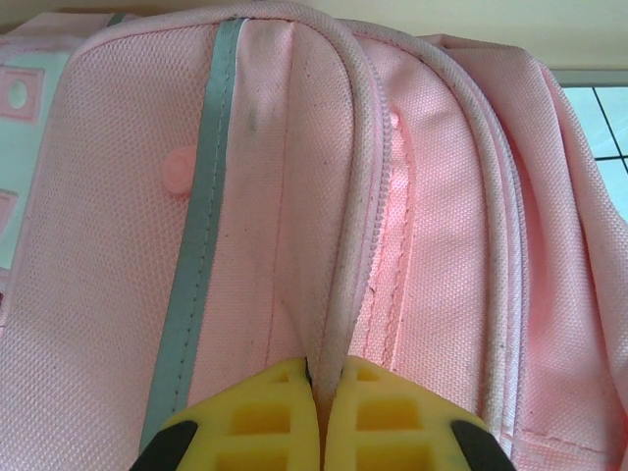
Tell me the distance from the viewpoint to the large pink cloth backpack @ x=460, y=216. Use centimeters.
11.8 cm
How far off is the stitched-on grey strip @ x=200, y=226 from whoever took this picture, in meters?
0.117 m
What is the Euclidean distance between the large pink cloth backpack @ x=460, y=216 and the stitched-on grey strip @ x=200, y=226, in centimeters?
7.9 cm
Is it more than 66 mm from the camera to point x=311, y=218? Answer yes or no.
yes
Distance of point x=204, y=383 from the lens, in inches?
4.3 in
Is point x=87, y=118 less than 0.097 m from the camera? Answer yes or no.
no
